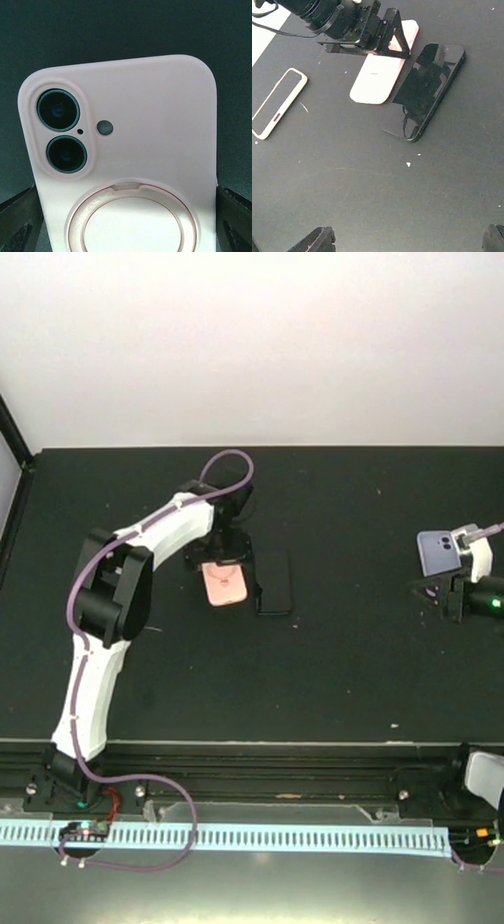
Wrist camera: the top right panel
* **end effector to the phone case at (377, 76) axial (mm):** 380
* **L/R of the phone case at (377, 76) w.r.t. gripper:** left
